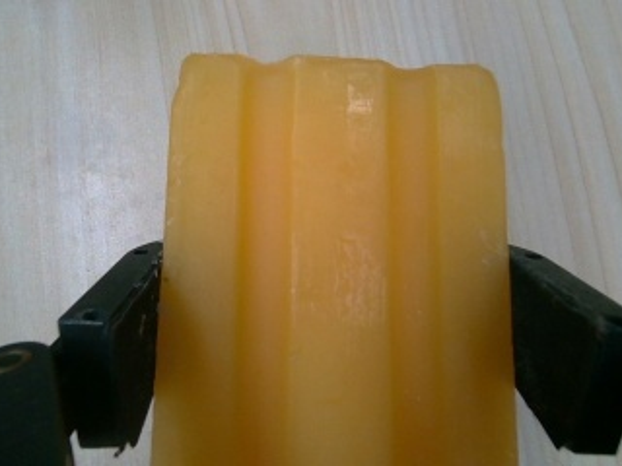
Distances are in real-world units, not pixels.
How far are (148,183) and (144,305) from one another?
0.350ft

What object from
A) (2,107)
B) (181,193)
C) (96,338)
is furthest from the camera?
(2,107)

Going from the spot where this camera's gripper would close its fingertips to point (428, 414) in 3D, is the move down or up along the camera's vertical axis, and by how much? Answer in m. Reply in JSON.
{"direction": "down", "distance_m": 0.027}

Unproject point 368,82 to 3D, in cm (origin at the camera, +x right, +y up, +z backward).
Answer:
(1.2, 3.1, -8.7)

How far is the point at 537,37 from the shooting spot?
18.9 cm

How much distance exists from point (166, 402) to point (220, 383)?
0.01 metres

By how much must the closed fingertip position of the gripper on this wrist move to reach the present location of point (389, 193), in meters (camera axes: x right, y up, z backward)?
(0.013, 0.014, 0.029)

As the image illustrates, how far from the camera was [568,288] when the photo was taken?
2.98 inches

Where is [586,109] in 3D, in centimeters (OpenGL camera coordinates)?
(11.8, 5.3, -18.7)

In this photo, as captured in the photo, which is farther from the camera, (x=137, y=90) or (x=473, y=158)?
(x=137, y=90)

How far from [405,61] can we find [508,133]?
53 mm

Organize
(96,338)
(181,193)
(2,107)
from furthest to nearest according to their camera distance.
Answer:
(2,107) → (181,193) → (96,338)

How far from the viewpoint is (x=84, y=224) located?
0.17 m

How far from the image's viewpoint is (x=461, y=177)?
0.09 metres

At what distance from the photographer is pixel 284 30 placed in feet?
0.59

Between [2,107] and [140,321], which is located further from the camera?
[2,107]

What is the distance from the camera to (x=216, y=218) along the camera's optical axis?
0.08 meters

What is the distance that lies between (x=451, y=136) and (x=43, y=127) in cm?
16.3

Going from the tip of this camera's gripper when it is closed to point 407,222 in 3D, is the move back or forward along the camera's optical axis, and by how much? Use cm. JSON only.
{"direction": "back", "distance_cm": 2.9}

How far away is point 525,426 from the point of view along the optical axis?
0.17m

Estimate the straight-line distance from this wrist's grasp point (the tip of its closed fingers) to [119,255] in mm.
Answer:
94

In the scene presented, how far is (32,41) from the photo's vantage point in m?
0.17

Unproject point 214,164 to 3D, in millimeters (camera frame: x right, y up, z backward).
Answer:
(-19, 14, -83)

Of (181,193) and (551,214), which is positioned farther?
(551,214)

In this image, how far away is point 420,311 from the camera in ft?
0.27

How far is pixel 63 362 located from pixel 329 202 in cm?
5.3

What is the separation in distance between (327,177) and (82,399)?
57 millimetres
